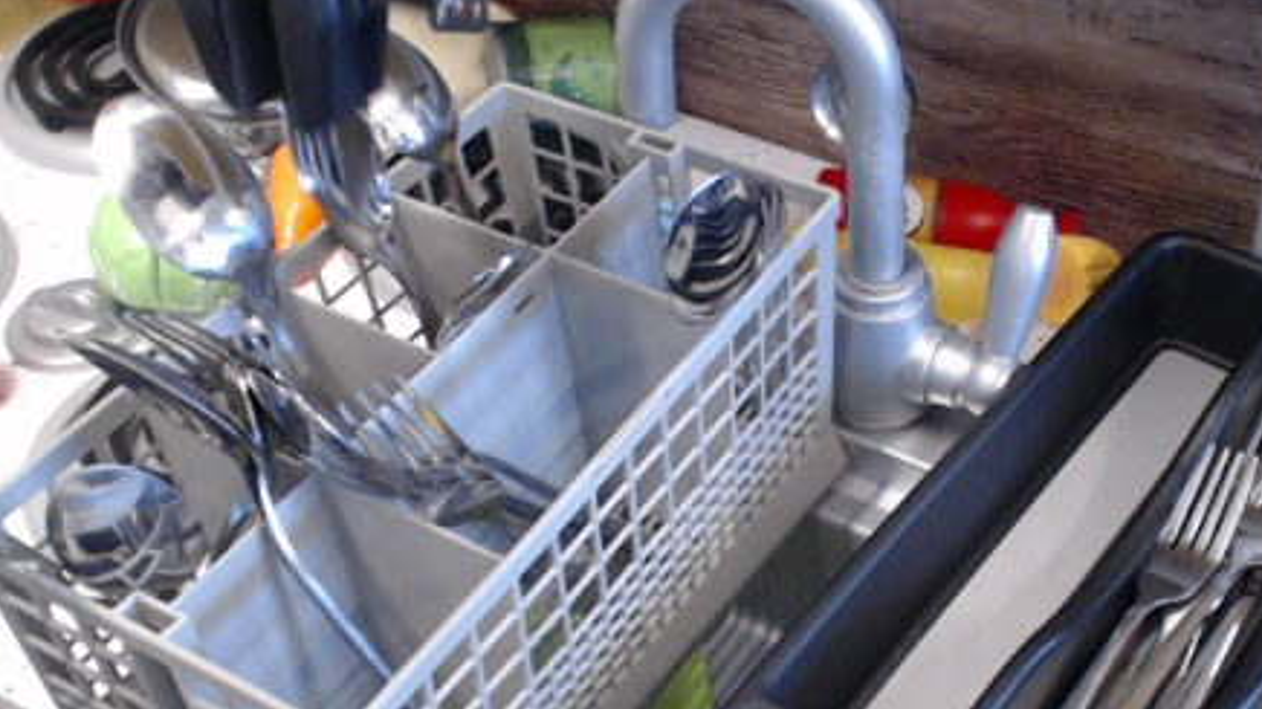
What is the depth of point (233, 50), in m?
0.446
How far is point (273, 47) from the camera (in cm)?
46.0
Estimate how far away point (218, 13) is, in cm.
43.7
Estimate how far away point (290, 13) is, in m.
0.423
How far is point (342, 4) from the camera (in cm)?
42.5
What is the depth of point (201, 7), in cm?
43.4
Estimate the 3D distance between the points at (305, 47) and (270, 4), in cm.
3.5
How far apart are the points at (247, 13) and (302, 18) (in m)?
0.033
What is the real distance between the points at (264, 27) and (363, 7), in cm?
3.9
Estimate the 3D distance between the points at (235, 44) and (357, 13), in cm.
3.9
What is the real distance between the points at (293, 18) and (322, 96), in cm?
2.1
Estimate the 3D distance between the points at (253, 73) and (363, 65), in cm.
2.9
